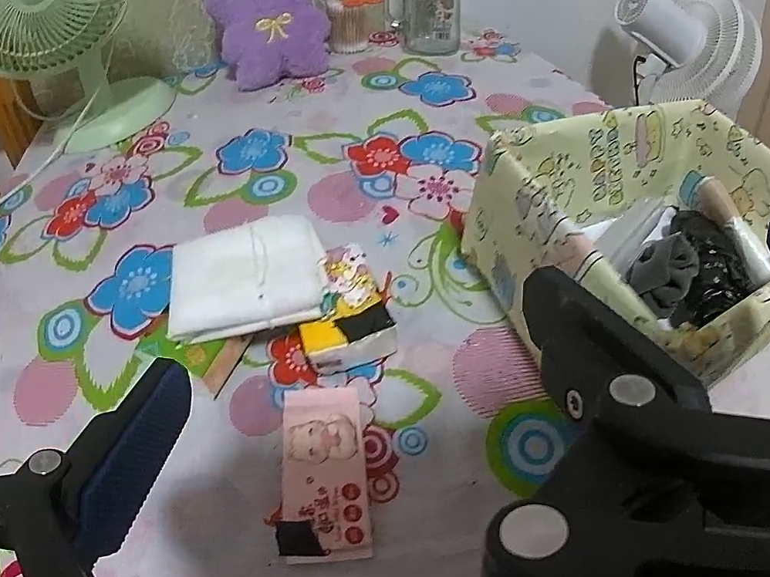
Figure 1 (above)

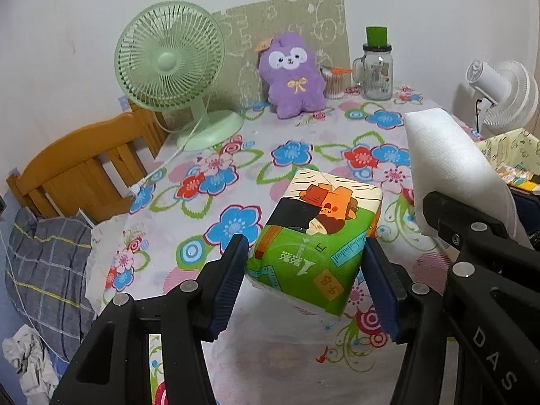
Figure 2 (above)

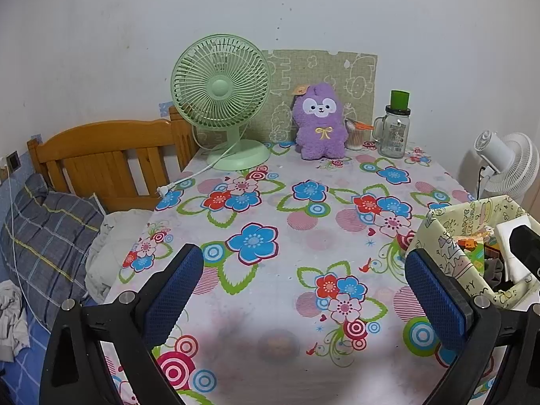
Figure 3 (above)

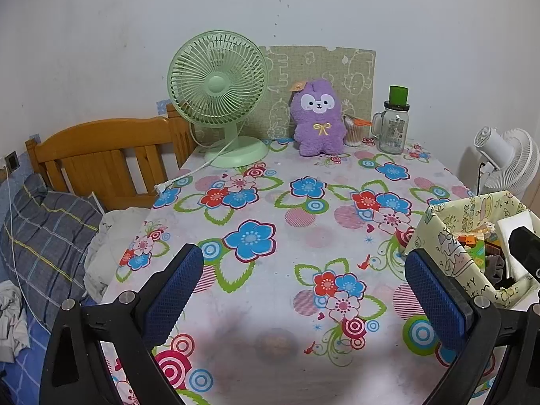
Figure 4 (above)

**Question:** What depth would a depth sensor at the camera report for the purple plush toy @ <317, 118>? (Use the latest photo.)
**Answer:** 62.0 cm.

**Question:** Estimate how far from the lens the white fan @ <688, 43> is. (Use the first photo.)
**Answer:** 65.1 cm.

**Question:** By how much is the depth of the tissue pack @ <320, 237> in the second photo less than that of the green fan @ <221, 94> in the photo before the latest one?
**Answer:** 34.6 cm.

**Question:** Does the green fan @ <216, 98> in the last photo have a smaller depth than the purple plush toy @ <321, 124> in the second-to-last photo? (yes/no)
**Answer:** Yes.

